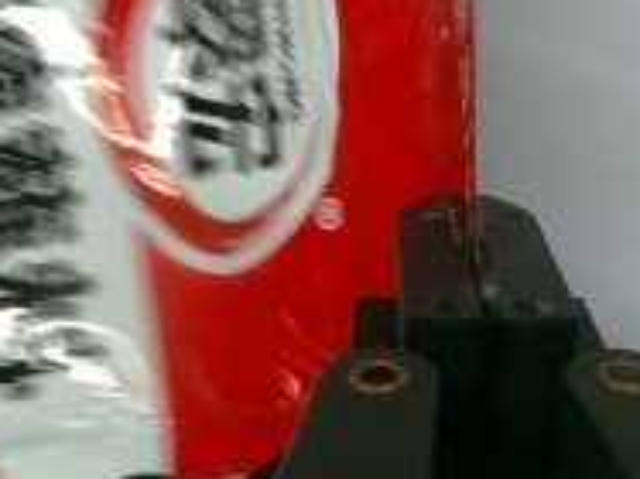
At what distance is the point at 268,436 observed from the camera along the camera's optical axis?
13.5 cm

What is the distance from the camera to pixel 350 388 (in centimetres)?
7.4

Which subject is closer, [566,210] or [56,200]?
[566,210]

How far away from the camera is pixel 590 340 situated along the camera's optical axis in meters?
0.08

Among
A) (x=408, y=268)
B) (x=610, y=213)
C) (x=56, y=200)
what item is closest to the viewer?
(x=408, y=268)

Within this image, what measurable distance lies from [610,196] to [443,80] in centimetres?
3.9

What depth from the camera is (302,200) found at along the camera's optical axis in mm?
143

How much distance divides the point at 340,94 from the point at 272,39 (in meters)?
0.02

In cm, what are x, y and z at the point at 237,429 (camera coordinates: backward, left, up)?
(-14.2, 1.5, -3.6)

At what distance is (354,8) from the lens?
130 millimetres

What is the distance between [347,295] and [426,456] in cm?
6.5

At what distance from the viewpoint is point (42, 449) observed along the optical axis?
0.496 ft

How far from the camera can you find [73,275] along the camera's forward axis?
155 mm

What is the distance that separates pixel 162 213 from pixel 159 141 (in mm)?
15

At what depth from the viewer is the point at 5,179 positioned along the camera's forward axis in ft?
0.53

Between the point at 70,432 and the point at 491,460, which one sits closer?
the point at 491,460

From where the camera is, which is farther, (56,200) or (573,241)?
(56,200)

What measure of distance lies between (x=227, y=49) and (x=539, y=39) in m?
0.06

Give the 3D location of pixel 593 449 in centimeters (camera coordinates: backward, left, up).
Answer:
(-6.5, -2.5, -1.9)

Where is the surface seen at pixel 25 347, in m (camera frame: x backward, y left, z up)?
(-0.155, 0.057, -0.021)

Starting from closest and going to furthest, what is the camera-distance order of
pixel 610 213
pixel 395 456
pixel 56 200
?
pixel 395 456, pixel 610 213, pixel 56 200

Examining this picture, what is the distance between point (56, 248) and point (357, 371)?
0.10 meters

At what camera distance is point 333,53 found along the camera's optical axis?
136 millimetres
